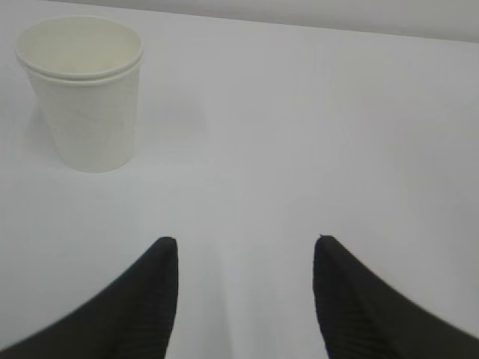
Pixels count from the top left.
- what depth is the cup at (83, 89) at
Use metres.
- 0.204 metres
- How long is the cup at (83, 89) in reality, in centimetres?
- 10.0 centimetres
